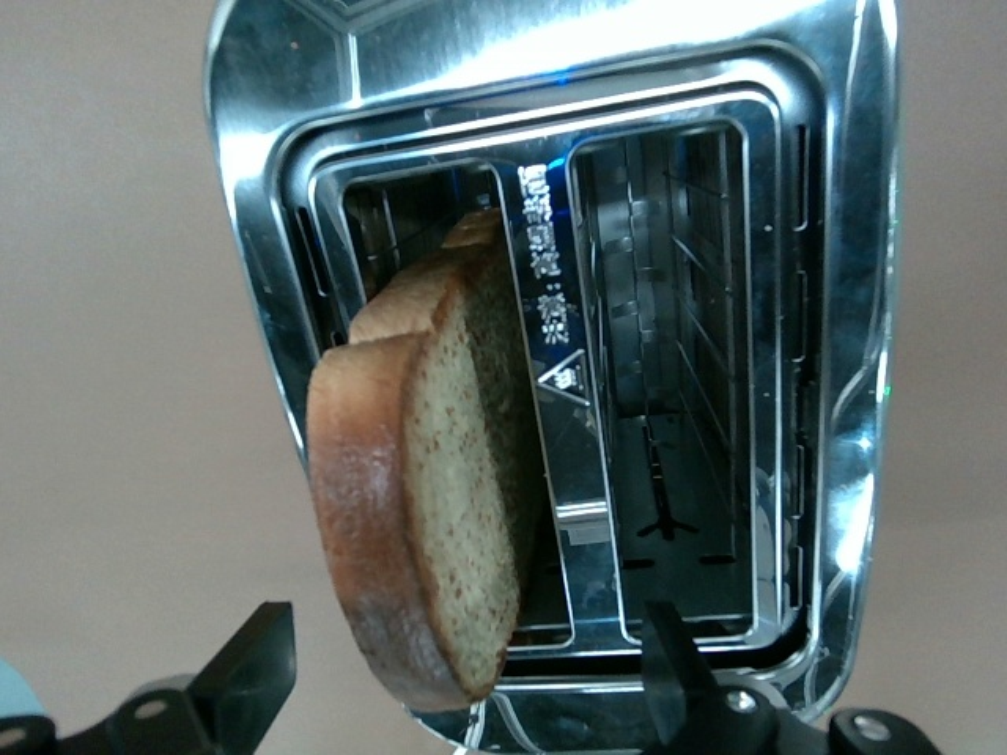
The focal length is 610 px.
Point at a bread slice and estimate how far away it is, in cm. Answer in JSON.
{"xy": [425, 456], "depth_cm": 12.4}
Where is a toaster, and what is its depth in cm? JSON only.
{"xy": [757, 268], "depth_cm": 13.6}
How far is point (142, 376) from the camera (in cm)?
37.4
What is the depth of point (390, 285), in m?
0.153
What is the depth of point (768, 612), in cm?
17.4
